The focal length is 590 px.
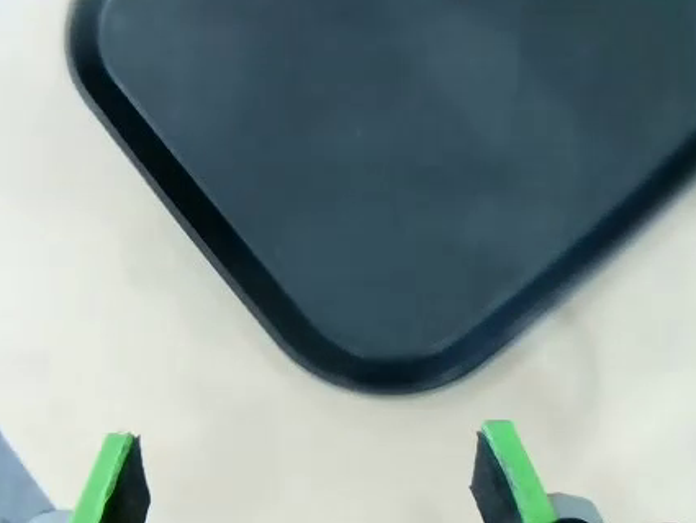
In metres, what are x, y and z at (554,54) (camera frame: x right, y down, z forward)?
(0.086, -0.085, 0.226)

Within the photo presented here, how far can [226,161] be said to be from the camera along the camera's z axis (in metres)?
0.257

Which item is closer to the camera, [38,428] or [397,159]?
[397,159]

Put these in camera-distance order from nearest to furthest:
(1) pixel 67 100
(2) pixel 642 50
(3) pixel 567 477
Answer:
(2) pixel 642 50, (3) pixel 567 477, (1) pixel 67 100

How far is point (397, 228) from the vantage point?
0.243m

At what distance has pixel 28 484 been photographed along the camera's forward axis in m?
1.385

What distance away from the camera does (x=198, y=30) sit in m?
0.256

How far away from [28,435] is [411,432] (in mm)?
219

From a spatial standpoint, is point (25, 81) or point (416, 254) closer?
point (416, 254)

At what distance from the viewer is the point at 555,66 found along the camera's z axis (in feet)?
0.741

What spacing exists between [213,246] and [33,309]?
0.124 metres

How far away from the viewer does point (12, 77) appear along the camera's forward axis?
28.5 cm

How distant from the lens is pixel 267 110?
0.825 ft

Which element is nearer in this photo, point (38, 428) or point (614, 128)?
point (614, 128)

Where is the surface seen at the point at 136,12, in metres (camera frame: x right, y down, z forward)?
(-0.102, -0.124, 0.262)

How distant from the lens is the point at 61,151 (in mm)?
280

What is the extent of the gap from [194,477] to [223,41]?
8.30 inches

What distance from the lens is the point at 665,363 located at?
8.94 inches

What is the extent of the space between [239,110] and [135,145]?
5.1cm

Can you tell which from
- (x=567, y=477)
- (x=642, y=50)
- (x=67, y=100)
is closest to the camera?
(x=642, y=50)

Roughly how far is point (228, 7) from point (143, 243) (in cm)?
11.9

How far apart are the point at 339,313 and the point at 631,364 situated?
128mm

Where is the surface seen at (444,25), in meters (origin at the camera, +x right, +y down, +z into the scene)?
(0.041, -0.099, 0.234)
